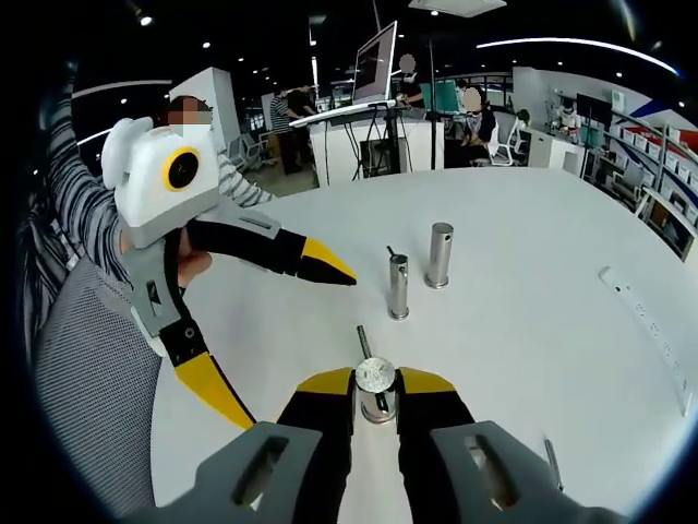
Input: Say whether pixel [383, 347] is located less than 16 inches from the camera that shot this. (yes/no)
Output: Yes.
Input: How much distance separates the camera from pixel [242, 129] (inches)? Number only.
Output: 138
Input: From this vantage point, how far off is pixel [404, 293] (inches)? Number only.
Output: 7
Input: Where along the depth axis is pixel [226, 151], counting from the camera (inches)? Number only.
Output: 110
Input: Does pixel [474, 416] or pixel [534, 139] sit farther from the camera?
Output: pixel [534, 139]
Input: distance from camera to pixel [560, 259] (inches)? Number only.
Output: 9
